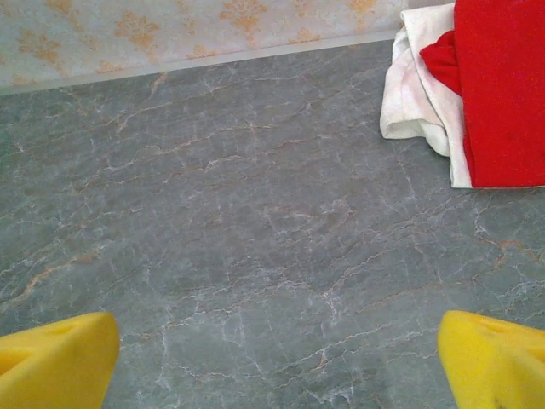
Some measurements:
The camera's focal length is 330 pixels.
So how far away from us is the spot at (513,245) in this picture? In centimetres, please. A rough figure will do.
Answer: Approx. 27cm
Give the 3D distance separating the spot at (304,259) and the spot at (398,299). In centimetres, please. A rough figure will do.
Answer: Approx. 8cm
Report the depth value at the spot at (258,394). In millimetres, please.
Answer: Approx. 256mm
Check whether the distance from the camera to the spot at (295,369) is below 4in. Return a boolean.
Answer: False
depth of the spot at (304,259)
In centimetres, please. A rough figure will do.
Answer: Approx. 30cm
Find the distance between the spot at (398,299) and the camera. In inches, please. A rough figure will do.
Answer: Approx. 11in
